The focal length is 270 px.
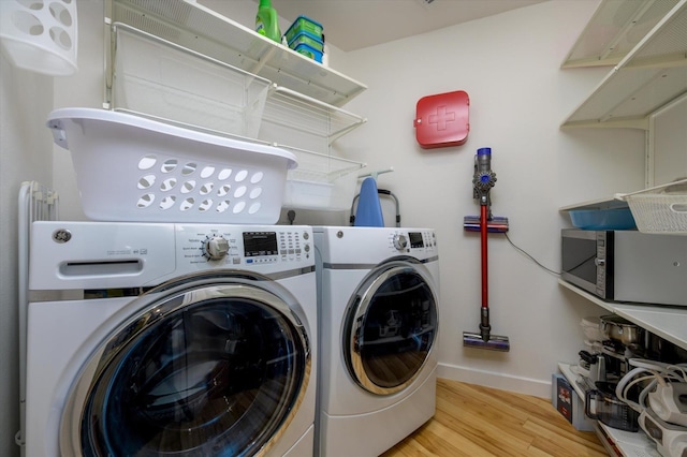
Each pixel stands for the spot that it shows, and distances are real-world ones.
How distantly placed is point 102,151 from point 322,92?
138 centimetres

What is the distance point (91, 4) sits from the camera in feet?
3.73

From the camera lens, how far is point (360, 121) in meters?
1.63

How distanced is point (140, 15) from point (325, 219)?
1.38 metres

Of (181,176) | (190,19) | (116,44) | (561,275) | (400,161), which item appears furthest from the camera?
(400,161)

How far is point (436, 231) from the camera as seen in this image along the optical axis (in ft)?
5.90

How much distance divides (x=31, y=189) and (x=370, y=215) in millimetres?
1273

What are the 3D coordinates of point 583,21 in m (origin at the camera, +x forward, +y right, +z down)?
(1.51, 1.35, -1.16)

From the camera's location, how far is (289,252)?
811 millimetres

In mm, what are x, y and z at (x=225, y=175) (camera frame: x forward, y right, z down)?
(802, -351, -159)

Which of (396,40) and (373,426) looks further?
(396,40)

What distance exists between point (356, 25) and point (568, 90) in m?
1.35

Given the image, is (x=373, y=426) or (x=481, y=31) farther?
(x=481, y=31)

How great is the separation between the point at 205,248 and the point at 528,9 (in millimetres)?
2201

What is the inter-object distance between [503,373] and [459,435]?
59 cm

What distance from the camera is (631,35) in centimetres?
127

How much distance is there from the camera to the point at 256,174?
851 millimetres

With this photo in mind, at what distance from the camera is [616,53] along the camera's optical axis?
1.41m

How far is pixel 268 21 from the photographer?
4.24ft

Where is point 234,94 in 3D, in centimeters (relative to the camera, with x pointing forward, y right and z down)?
(119, -48, -59)

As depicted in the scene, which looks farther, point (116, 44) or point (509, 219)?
point (509, 219)

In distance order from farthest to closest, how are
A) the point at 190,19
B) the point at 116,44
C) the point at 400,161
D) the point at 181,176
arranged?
the point at 400,161, the point at 190,19, the point at 116,44, the point at 181,176

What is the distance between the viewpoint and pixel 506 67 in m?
1.67
